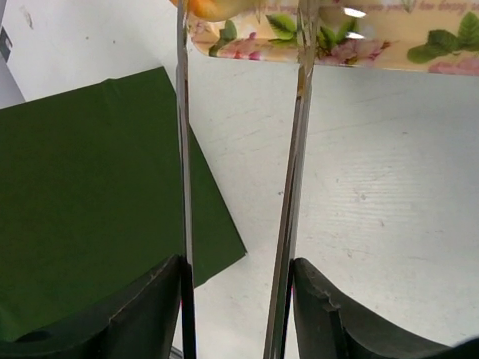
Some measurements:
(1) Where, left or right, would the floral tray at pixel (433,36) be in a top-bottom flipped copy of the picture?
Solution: right
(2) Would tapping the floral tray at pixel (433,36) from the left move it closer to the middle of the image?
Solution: no
